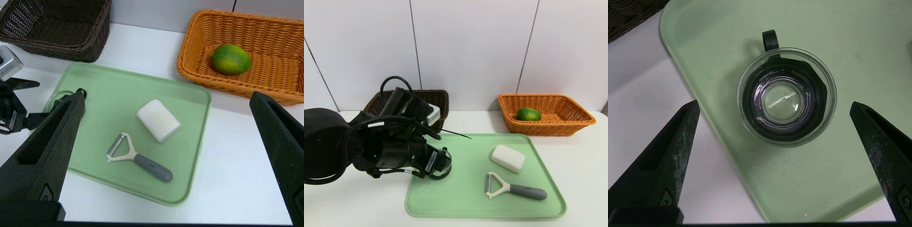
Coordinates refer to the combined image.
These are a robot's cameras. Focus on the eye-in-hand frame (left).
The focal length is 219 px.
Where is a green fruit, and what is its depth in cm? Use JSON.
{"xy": [231, 59], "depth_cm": 45.5}
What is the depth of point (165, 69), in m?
0.556
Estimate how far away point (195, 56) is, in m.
0.522
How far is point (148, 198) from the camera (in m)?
0.413
